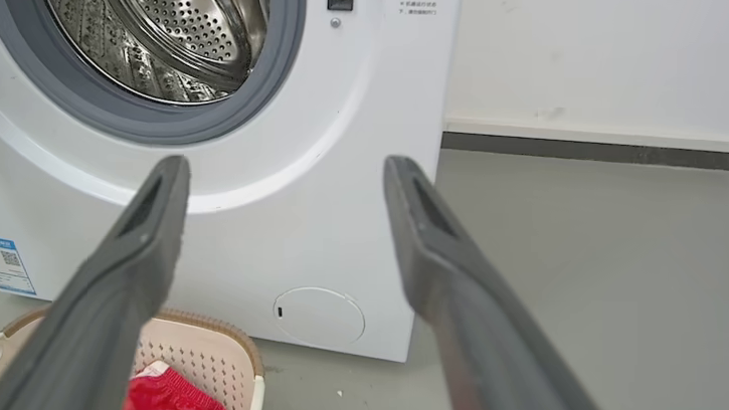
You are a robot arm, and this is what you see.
Which one is closer to the lens, the surface at (284, 222) or the surface at (475, 106), in this image? the surface at (284, 222)
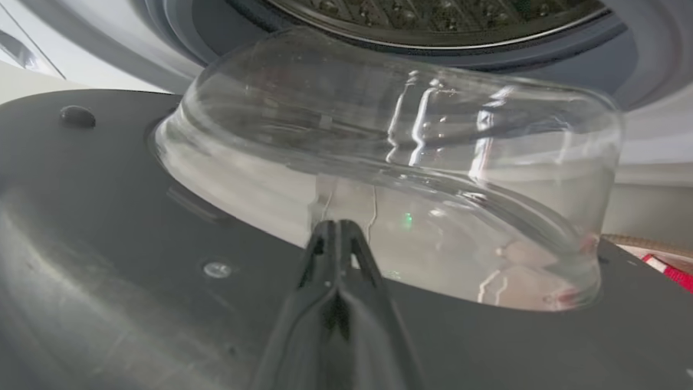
Which one is closer to the lens, the surface at (93, 27) or the surface at (117, 73), in this image? the surface at (93, 27)
